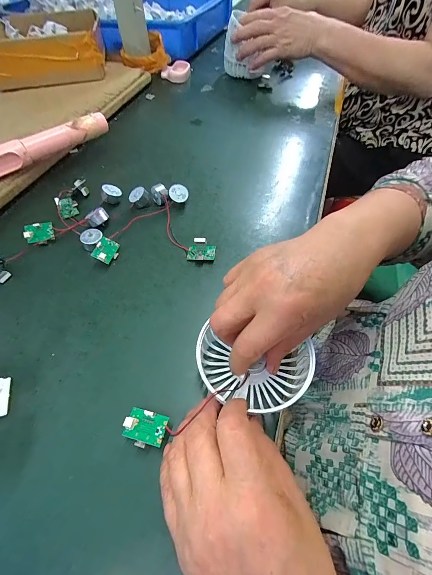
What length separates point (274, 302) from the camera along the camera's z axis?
0.184 metres

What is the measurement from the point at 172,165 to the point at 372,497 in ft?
1.447

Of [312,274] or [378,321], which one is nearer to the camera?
[312,274]

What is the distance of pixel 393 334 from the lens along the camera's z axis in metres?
0.264

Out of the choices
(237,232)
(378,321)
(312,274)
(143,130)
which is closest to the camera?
(312,274)

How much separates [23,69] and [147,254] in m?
0.429

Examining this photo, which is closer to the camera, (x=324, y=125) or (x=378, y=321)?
(x=378, y=321)

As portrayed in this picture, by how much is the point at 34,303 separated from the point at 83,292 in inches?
1.84

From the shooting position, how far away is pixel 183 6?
732 mm

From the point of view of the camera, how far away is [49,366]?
0.244 meters

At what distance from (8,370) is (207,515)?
20.3 cm

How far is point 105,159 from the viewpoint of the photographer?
1.374 feet

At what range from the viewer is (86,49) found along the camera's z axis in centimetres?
46.7

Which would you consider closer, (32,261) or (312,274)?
(312,274)

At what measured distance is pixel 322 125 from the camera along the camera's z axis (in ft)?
1.557

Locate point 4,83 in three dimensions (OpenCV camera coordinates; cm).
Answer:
(-36.0, -34.8, 48.0)

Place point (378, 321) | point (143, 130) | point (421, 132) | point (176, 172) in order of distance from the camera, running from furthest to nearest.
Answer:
point (421, 132) > point (143, 130) > point (176, 172) > point (378, 321)

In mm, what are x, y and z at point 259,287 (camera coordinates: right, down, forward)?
(29, 0, 191)

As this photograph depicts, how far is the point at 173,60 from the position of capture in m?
0.595

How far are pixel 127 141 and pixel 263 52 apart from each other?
1.027ft

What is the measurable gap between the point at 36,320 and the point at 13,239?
0.390 ft

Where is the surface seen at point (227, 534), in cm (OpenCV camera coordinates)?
(0.6, 11.9, 13.6)

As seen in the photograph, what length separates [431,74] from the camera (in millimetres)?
481
